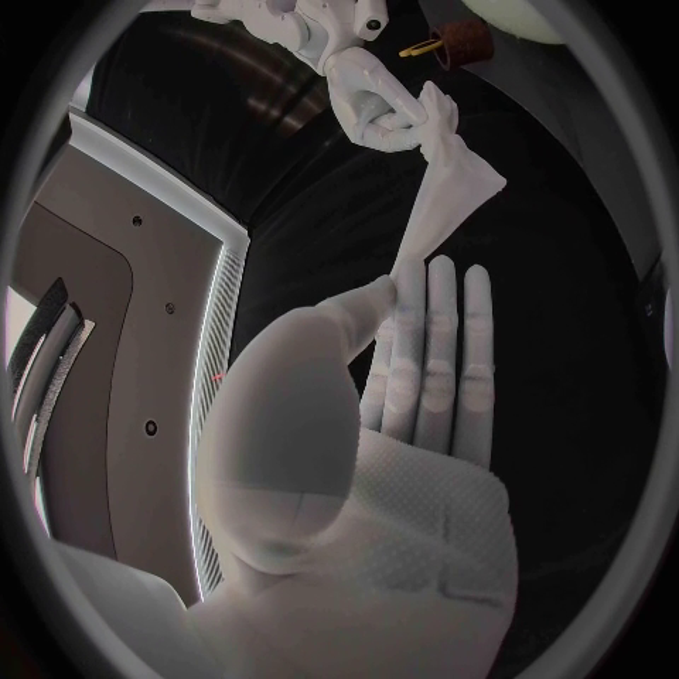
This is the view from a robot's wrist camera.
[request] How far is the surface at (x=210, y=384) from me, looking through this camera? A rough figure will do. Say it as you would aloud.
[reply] One hundred seven centimetres.
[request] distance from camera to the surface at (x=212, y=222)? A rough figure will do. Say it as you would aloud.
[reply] One hundred fifteen centimetres.
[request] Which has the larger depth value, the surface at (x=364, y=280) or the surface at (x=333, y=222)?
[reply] The surface at (x=333, y=222).
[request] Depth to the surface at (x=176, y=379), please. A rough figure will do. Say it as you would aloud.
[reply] Eighty-nine centimetres.
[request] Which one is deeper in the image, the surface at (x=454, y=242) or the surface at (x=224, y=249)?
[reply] The surface at (x=224, y=249).
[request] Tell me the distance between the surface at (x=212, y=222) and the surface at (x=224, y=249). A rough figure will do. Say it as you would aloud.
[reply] Twenty centimetres.
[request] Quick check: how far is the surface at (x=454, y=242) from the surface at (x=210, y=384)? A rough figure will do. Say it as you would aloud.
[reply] One hundred forty-two centimetres.
